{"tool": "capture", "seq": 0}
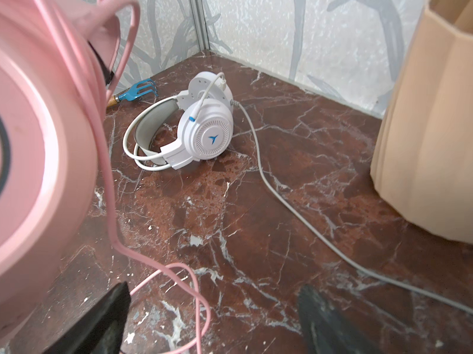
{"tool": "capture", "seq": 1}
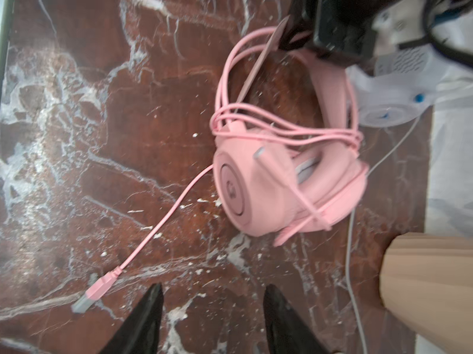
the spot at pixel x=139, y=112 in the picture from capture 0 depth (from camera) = 0.498 metres
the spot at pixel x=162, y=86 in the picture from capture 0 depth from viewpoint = 0.570 metres
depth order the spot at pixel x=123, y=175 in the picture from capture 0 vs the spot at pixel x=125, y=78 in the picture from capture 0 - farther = the spot at pixel x=125, y=78 in the picture from capture 0
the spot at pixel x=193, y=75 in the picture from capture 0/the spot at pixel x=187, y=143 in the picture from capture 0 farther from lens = the spot at pixel x=193, y=75 in the picture from capture 0
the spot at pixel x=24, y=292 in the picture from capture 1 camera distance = 0.158 metres
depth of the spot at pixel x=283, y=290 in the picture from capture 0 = 0.233 metres
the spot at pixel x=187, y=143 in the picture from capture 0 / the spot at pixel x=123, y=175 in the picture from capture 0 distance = 0.160 metres
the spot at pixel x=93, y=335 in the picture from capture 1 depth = 0.185 metres
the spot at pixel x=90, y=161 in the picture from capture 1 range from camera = 0.183 metres
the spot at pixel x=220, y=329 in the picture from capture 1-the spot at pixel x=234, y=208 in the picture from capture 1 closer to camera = the spot at pixel x=234, y=208 in the picture from capture 1
